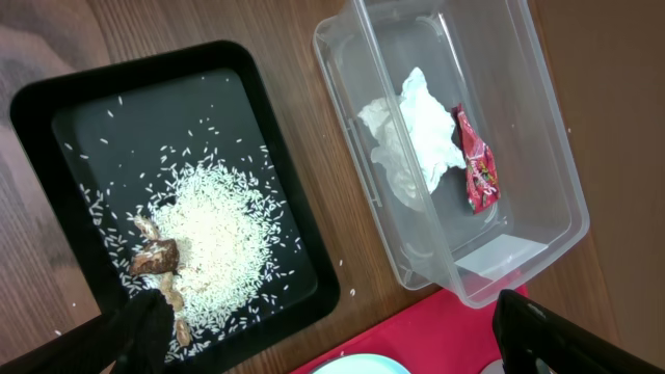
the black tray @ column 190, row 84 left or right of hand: Left
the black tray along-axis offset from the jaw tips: 26.3 cm
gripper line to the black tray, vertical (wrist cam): Up: 1.9 cm
